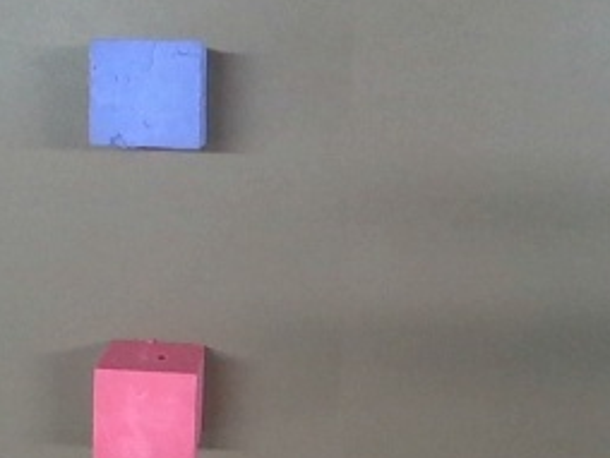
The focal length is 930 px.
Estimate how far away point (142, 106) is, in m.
0.515
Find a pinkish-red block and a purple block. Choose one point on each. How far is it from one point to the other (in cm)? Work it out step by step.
Pinkish-red block: at (150, 384), depth ≈ 53.8 cm
Purple block: at (145, 80), depth ≈ 51.3 cm
Difference in the image plane ≈ 17.2 cm
Depth difference = 53.8 − 51.3 = 2.5 cm
Straight-line distance = √(difference in the image plane² + depth difference²) = √(17.2² + 2.5²) = 17.4 cm
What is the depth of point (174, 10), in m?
0.562
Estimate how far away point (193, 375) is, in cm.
53.8
